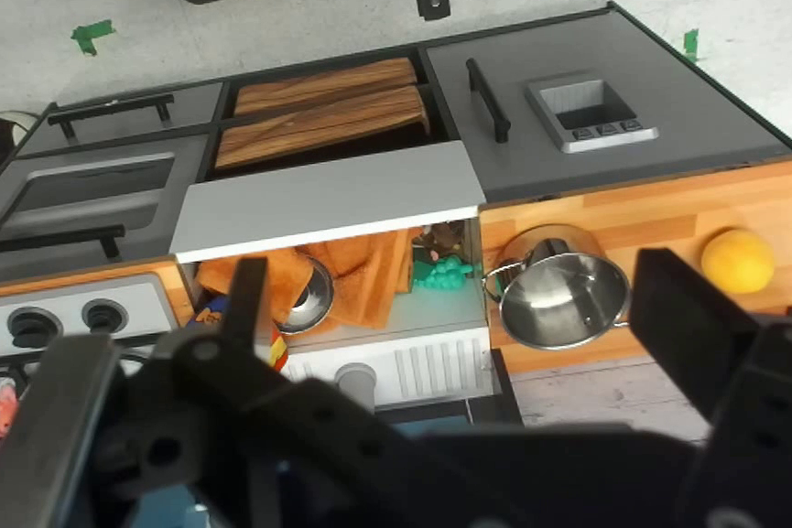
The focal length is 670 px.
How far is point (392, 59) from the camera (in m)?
1.22
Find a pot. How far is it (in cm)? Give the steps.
Position in the image: (564, 303)
Endpoints: (531, 229), (582, 344)
Span in the image = sqrt((582 - 531)^2 + (344 - 229)^2) = 126 px
Real span: about 14.5 cm
Distance from the camera = focal length * real span / span in the image = 670 * 14.5 / 126 = 77.1 cm
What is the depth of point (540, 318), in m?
0.76
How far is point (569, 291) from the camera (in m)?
0.75
